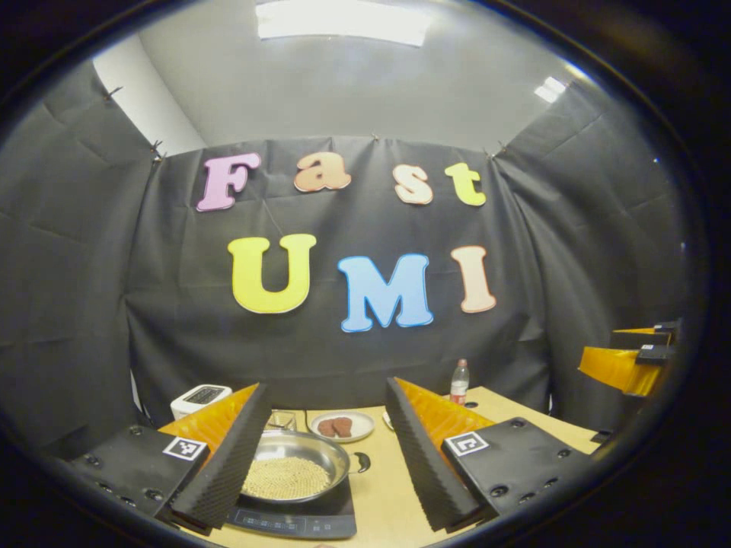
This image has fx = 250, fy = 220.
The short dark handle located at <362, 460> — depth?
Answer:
Somewhere near 35.6 cm.
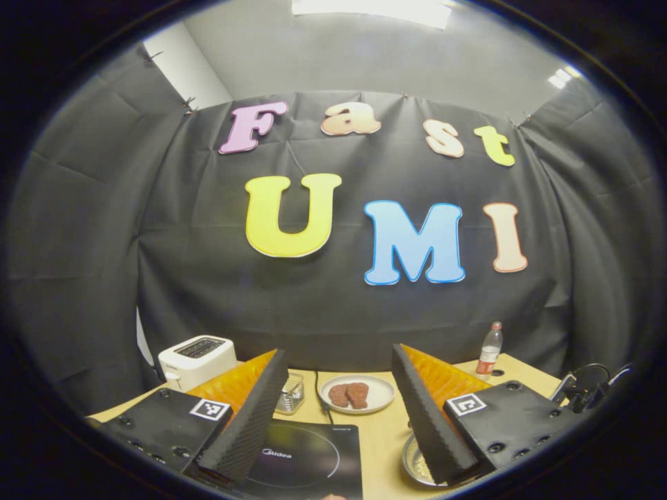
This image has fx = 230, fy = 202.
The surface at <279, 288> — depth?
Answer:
Somewhere near 72.2 cm.
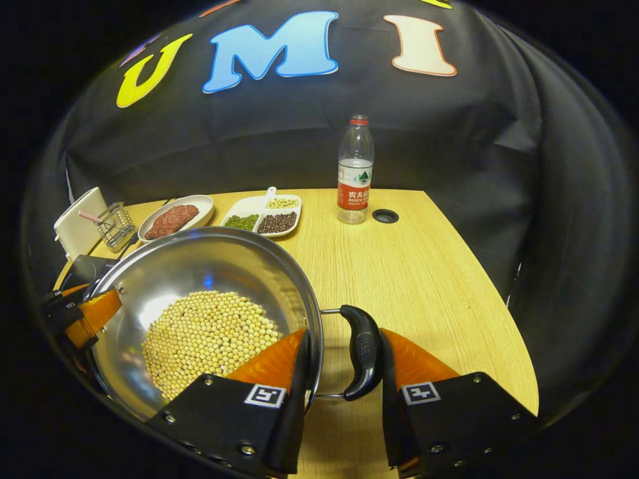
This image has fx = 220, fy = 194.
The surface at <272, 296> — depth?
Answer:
Somewhere near 20.7 cm.
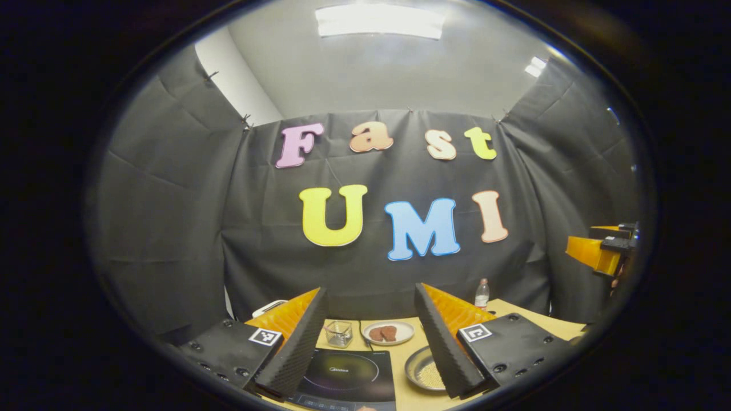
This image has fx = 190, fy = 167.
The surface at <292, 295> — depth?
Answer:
Somewhere near 80.3 cm.
